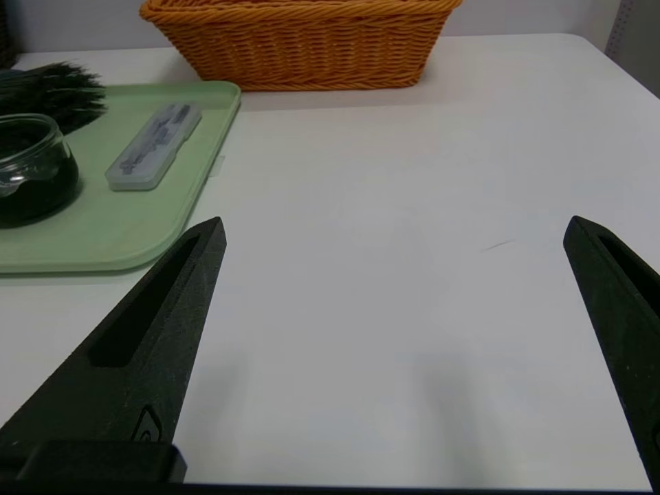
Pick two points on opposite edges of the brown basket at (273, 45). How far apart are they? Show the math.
Physical size ≈ 23.7 cm
Opposite edges: (174, 45), (432, 45)
Size in the image = 432 - 174 = 258 px
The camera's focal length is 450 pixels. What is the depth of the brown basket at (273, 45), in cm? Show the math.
Depth = focal length × physical size / size in the image = 450 × 23.7 / 258 = 41.3 cm
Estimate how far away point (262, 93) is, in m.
0.447
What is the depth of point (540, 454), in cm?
17.7
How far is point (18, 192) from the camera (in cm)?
28.3
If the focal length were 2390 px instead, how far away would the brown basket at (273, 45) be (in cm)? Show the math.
Depth = focal length × physical size / size in the image = 2390 × 23.7 / 258 = 219.5 cm
